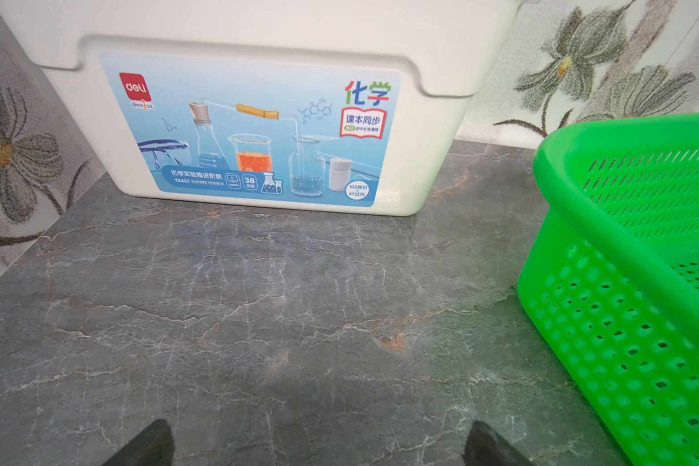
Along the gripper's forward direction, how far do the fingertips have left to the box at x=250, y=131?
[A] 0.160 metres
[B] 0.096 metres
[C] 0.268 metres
A
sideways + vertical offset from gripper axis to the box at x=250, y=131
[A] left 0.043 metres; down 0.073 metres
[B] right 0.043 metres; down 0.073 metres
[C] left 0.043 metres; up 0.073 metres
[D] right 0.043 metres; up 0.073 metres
C
